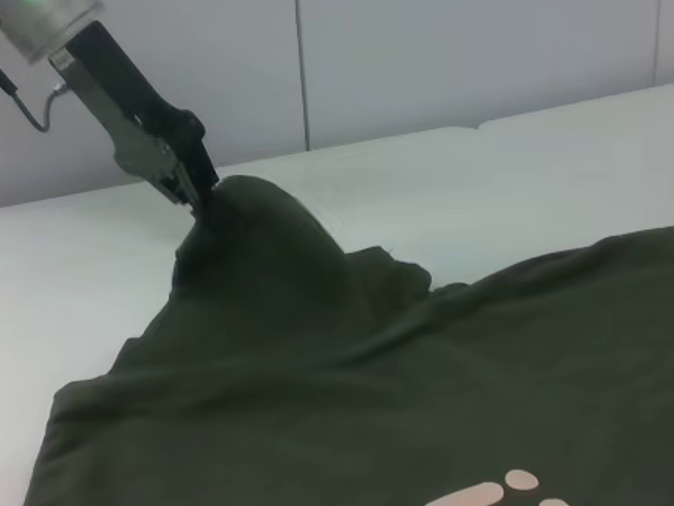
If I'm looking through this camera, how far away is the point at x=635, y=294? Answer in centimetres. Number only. 58.0
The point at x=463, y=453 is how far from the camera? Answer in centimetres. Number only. 44.3
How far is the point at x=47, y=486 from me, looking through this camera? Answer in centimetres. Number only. 43.8
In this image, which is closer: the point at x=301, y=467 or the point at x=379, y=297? point at x=301, y=467
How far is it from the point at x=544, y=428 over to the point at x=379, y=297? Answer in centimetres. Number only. 16.3
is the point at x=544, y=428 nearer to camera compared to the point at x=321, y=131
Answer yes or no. yes
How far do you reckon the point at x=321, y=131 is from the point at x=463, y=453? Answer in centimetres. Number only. 51.3
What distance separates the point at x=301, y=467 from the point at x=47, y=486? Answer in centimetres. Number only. 11.6
